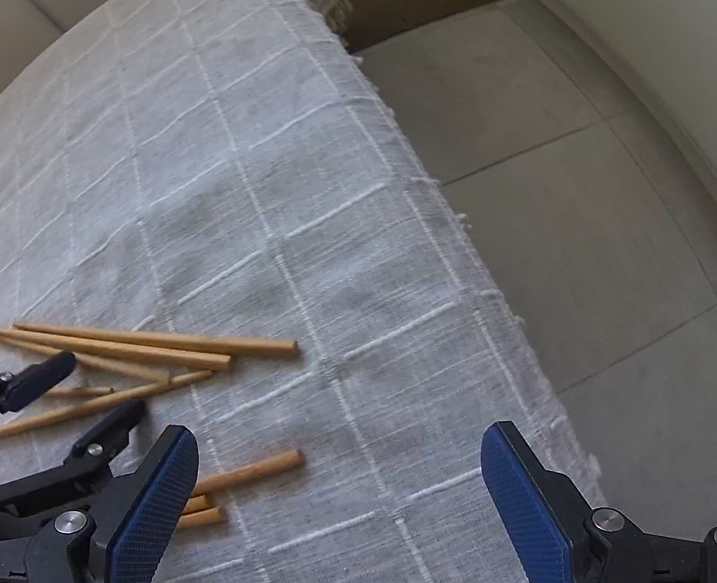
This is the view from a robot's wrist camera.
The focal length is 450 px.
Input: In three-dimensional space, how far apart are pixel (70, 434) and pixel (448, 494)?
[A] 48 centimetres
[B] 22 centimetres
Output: B
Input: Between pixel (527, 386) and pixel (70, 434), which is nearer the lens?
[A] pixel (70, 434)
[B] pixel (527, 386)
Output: B
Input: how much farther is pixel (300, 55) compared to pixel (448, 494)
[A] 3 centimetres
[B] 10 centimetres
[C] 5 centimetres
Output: B
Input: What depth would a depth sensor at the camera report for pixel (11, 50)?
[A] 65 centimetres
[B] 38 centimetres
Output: A
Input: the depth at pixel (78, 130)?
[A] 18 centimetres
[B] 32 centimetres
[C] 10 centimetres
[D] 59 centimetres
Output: B
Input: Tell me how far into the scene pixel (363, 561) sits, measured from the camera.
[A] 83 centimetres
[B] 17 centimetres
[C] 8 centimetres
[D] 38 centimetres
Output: B
